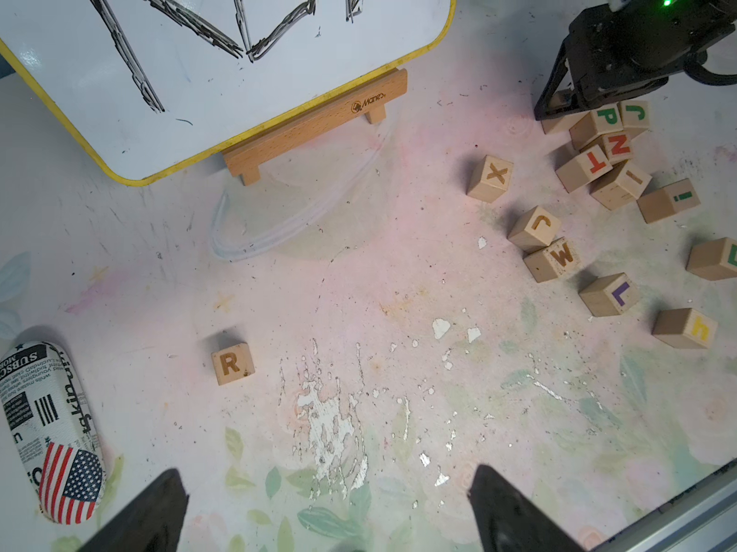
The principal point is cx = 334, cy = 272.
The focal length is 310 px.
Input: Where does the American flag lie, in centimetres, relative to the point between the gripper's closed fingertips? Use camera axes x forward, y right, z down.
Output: (17.9, -22.7, 9.4)
